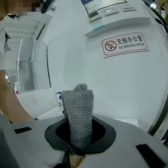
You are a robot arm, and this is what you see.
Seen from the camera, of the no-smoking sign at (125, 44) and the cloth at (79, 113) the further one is the no-smoking sign.
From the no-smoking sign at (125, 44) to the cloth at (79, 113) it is 0.371 m.
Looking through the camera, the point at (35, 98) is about 0.432 m away.
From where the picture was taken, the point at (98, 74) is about 0.330 m away.
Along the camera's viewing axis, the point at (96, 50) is 0.310 m out.
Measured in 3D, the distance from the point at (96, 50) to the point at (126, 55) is 0.170 m.
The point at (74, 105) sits 0.066 m from the camera.
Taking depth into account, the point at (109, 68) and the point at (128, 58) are 0.114 m apart.
